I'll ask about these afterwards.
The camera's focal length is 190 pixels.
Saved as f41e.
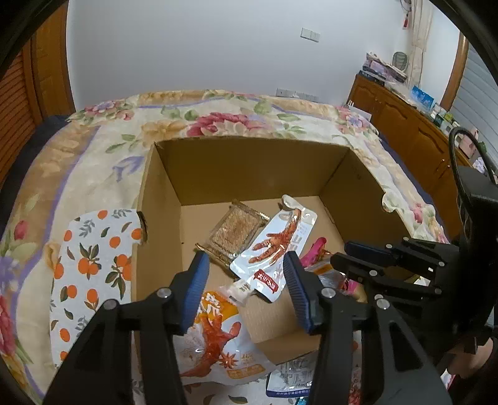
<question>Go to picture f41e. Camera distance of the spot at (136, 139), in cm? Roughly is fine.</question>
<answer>Approximately 46 cm</answer>
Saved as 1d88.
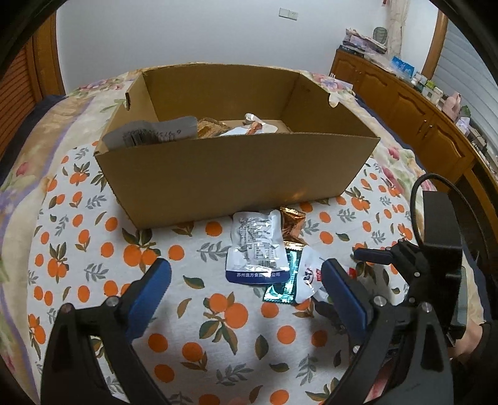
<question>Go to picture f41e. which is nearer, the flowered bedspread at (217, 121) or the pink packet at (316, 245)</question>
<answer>The pink packet</answer>
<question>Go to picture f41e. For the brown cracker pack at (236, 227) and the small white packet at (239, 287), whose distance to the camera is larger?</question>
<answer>The brown cracker pack</answer>
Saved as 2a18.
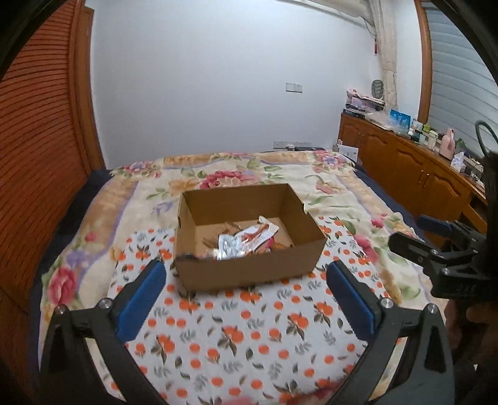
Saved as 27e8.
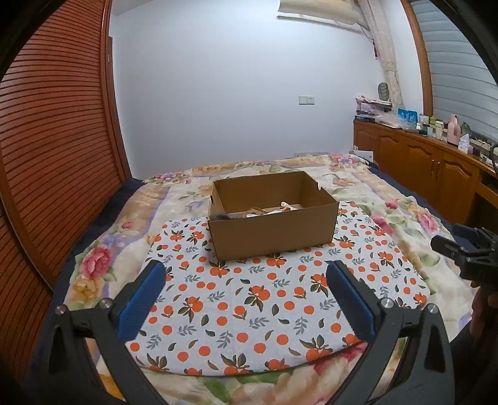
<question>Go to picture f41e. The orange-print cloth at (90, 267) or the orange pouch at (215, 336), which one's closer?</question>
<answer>The orange pouch</answer>
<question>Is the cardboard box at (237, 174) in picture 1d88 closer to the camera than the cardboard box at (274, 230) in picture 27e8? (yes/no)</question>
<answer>Yes</answer>
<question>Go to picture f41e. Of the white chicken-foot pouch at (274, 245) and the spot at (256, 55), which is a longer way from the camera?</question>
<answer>The spot at (256, 55)</answer>
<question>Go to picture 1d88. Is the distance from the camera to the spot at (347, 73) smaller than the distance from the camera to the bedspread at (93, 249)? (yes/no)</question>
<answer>No</answer>
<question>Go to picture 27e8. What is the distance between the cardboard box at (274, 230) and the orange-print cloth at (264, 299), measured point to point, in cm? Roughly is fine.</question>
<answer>Approximately 16 cm</answer>
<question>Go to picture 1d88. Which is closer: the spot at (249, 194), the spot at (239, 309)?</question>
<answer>The spot at (239, 309)</answer>
